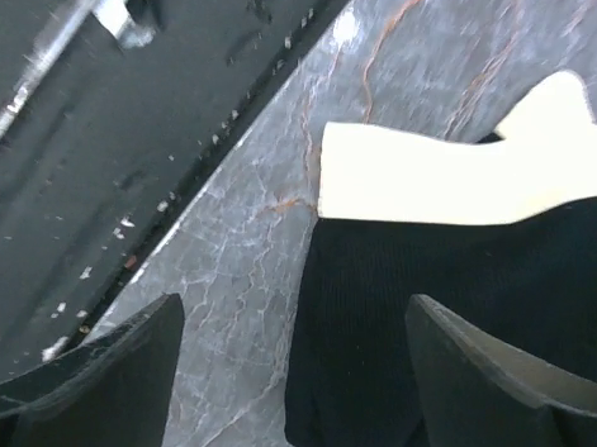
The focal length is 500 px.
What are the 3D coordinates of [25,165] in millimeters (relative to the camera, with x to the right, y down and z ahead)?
(-97, -21, 177)

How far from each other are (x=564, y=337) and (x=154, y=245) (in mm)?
169

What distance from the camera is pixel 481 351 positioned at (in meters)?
0.096

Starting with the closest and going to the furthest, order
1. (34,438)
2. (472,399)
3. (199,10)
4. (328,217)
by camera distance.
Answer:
(34,438), (472,399), (199,10), (328,217)

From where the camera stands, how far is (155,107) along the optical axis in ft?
0.592

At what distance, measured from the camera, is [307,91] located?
189 mm

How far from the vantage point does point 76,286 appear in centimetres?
19.0

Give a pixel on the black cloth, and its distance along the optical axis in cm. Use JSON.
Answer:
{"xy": [493, 314], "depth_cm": 19.4}

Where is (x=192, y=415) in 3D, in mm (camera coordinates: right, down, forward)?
(-46, 82, 209)

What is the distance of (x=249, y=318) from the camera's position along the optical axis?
20.4 cm

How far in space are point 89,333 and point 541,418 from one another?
0.574ft

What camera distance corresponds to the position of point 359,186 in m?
0.195

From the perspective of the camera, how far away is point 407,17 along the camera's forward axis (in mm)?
188

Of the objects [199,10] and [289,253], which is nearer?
[199,10]

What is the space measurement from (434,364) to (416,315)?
20 millimetres

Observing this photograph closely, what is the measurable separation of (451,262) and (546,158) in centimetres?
5.9

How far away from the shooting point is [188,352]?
0.666 ft

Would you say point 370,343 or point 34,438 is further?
point 370,343
